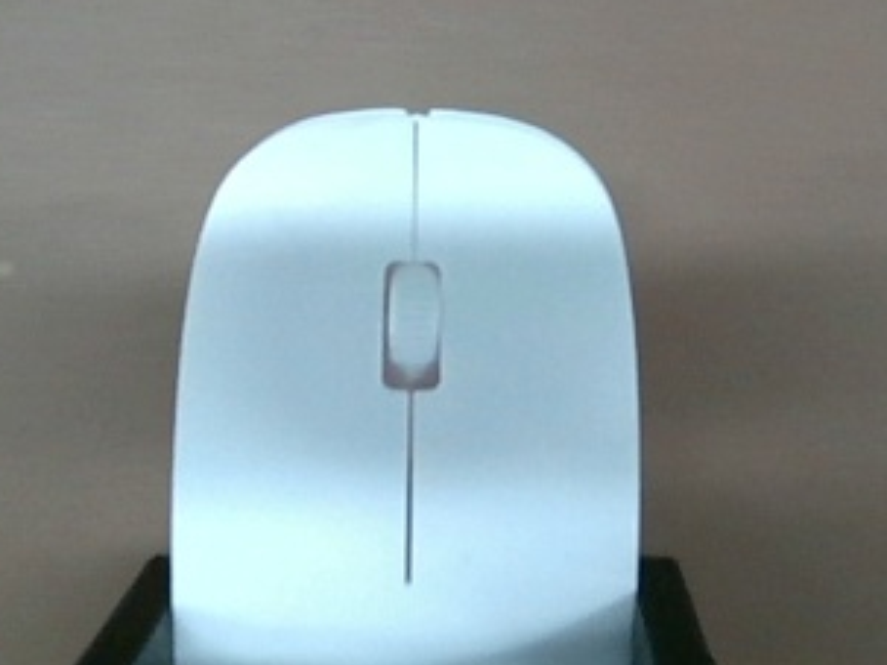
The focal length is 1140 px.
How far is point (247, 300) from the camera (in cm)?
14.0
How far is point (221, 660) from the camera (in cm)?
13.6
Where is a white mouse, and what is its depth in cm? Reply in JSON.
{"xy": [408, 437], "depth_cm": 14.0}
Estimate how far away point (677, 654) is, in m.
0.128
